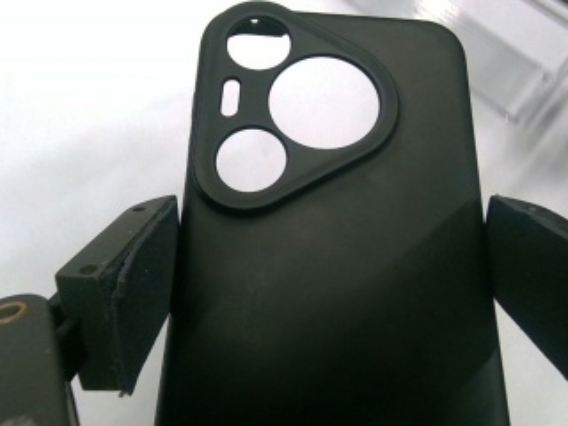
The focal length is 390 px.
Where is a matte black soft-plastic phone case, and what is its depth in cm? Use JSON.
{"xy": [334, 332], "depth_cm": 8.2}
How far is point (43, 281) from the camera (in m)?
0.16
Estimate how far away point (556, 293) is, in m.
0.07
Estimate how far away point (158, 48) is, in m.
0.24
